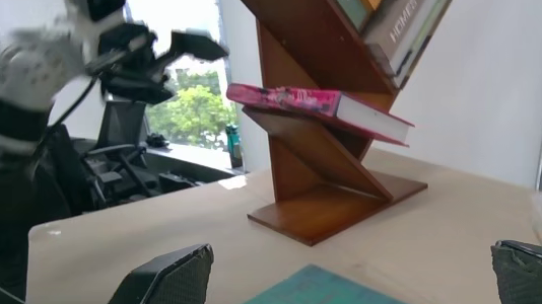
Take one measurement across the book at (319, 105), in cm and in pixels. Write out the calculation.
Real size ≈ 24.0 cm
Opposite edges: (236, 84), (409, 129)
Size in pixels = sqrt((409 - 236)^2 + (129 - 84)^2) = 179 px
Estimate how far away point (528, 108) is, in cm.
80.2
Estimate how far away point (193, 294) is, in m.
0.088
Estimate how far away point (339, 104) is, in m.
0.435
